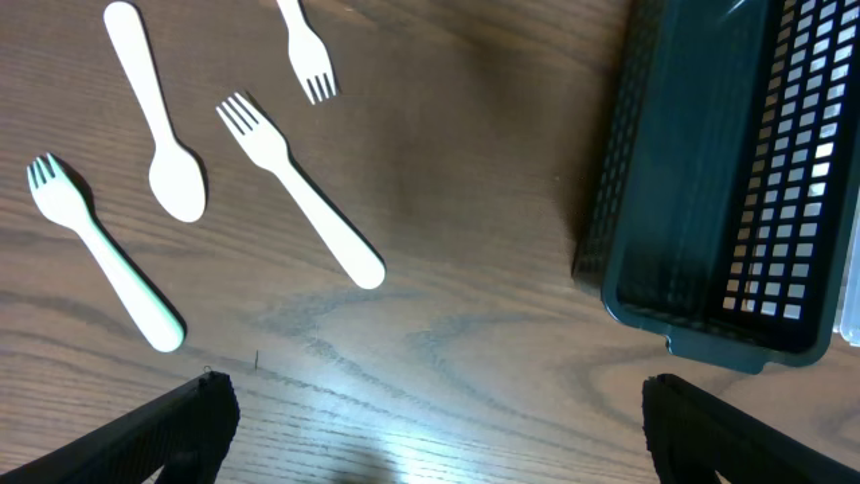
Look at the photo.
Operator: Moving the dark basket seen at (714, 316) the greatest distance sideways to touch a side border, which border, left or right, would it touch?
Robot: left
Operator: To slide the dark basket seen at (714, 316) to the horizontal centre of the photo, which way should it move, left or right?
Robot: left
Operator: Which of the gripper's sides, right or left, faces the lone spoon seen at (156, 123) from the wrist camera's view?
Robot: left
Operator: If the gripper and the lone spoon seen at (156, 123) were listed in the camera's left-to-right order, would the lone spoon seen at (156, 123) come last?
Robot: no
